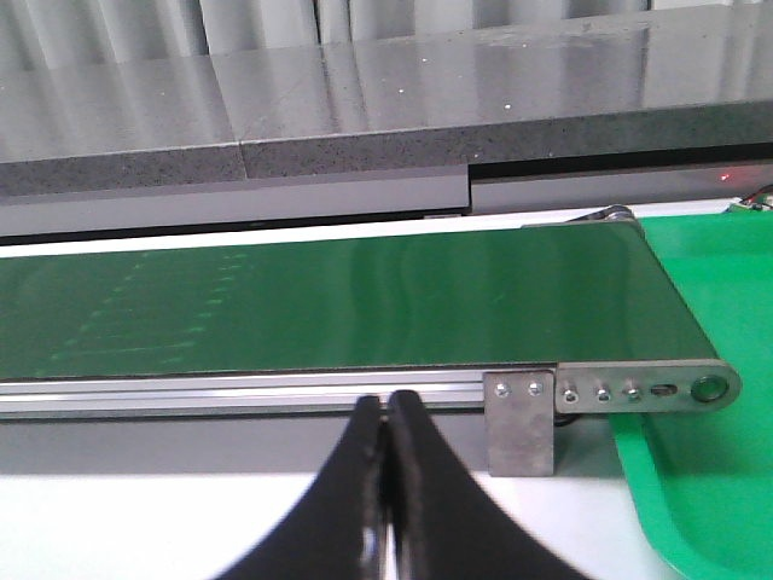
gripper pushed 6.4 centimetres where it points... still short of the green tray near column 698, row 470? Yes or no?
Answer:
Yes
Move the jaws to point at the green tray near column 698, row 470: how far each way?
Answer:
Right: 15.5 centimetres, then down: 12.7 centimetres
